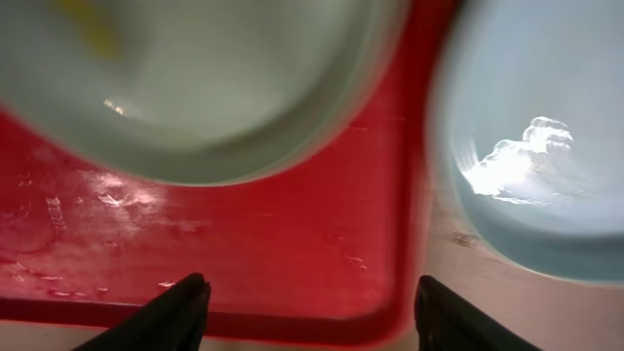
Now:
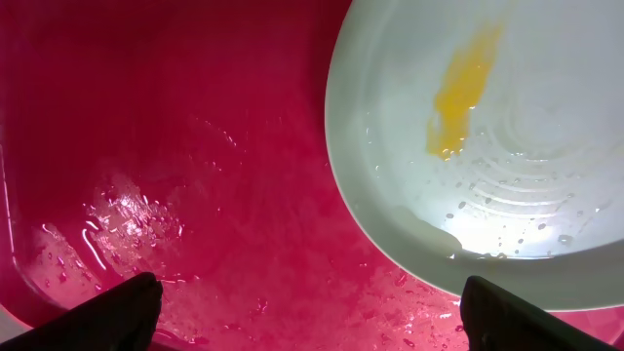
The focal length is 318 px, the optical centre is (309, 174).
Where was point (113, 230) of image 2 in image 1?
out of view
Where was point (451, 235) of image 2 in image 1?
[194, 131]
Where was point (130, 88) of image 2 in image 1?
out of view
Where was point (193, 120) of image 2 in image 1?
out of view
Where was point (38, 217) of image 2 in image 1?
out of view
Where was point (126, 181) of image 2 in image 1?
out of view
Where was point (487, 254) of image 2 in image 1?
[233, 137]
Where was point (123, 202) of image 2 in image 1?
out of view
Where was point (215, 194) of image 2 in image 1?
[18, 167]
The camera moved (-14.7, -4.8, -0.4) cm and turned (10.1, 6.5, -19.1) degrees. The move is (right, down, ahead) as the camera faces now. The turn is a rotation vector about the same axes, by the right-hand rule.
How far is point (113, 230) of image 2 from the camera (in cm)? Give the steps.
Match in image 1: out of view, so can't triangulate
Depth ≈ 21.1 cm
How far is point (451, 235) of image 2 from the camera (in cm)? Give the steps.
Match in image 1: (194, 131)
Lens distortion: small
Without the rotation = (194, 131) rotated by (-10.1, -6.5, 19.1) degrees = (167, 143)
Parallax in x = 167 - 451 = -284 px
Pixels from centre = 167 - 309 = -142 px
Depth = (focal length * move right - pixels from centre * move ahead) / parallax = (318 * (-14.7) - (-142) * (-0.4)) / (-284) = (-4674.6 - 56.8) / (-284) = -4731.4 / (-284) = 16.7 cm
